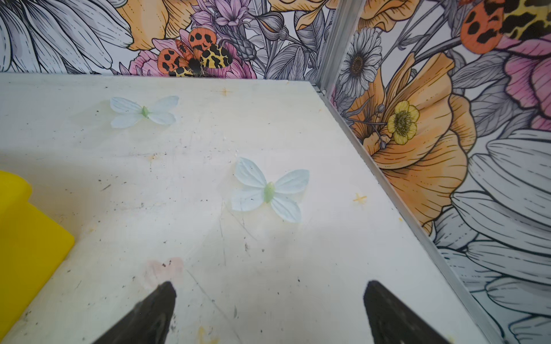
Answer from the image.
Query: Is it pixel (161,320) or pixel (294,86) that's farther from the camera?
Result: pixel (294,86)
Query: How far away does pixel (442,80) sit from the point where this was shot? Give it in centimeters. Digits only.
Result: 26.3
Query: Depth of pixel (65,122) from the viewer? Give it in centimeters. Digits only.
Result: 27.0
